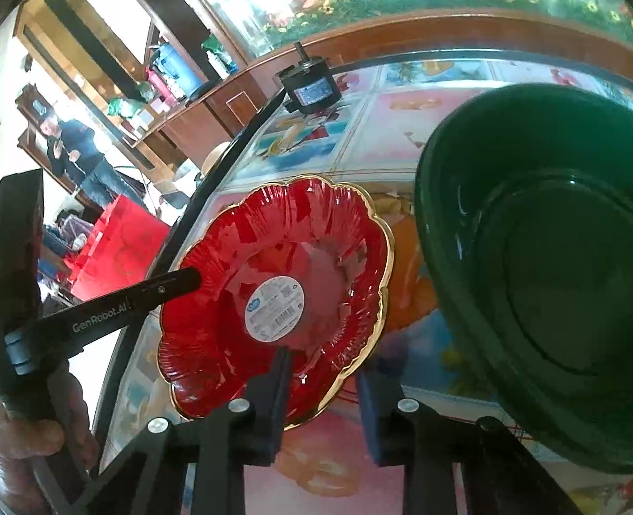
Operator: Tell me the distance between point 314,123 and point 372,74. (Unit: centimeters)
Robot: 13.8 centimeters
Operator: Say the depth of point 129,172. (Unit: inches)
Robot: 117.9 inches
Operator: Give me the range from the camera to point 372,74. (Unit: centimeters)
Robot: 33.9 centimeters
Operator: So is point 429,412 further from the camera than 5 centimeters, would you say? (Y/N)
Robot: Y
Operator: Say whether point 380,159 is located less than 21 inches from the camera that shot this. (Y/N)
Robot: Y
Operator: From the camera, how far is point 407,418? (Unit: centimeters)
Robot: 6.6 centimeters
